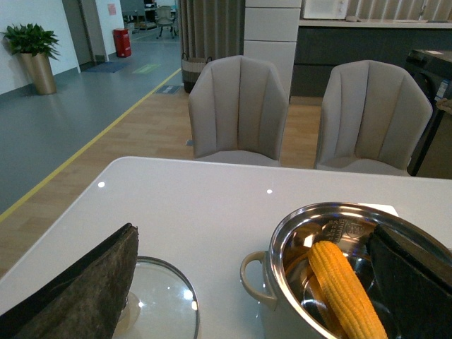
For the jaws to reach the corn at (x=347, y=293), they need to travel fifteen centimetres right, twenty-four centimetres down and fifteen centimetres forward.
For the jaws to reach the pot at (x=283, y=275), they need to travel six centimetres right, twenty centimetres down and fifteen centimetres forward.
